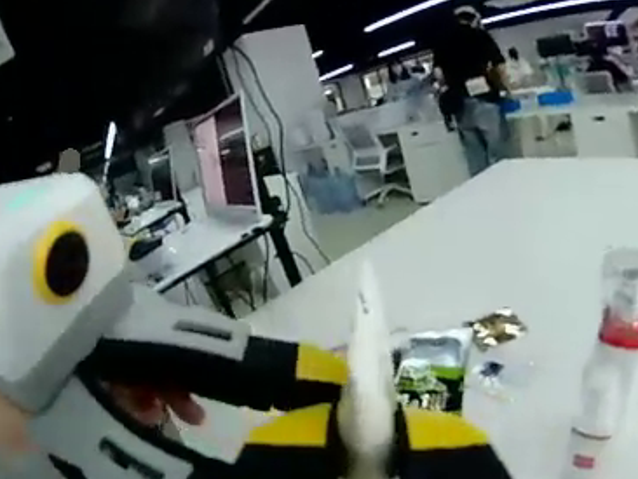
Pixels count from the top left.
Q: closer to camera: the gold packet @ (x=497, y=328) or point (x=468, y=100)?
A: Out of the gold packet @ (x=497, y=328) and point (x=468, y=100), closest to the camera is the gold packet @ (x=497, y=328).
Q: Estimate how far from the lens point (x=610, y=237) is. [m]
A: The camera sees point (x=610, y=237) at a depth of 0.446 m.
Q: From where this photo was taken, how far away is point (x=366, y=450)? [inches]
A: In this image, the depth of point (x=366, y=450) is roughly 3.7 in.
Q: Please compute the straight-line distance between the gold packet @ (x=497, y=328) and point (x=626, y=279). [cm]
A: The actual distance between the gold packet @ (x=497, y=328) and point (x=626, y=279) is close to 25.3 cm.
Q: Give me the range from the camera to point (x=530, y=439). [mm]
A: Point (x=530, y=439) has a depth from the camera of 233 mm.
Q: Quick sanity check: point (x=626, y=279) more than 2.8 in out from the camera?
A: Yep
